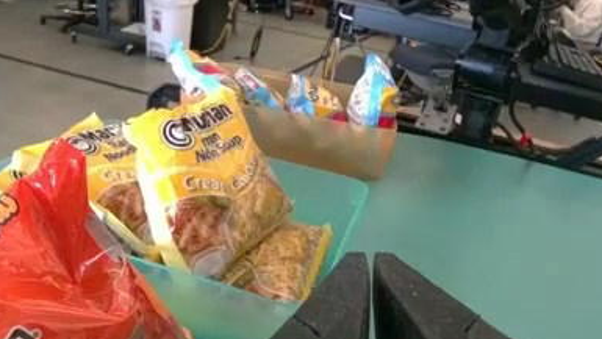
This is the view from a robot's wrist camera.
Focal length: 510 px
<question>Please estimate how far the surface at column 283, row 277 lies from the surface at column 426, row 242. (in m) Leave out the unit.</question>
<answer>0.188</answer>
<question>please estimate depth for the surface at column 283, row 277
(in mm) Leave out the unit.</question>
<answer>341</answer>
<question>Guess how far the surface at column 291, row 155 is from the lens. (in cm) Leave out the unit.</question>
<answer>59.3</answer>
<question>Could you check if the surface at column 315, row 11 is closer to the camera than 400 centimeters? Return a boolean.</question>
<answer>False</answer>
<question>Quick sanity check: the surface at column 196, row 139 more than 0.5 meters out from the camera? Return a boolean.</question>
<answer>False</answer>
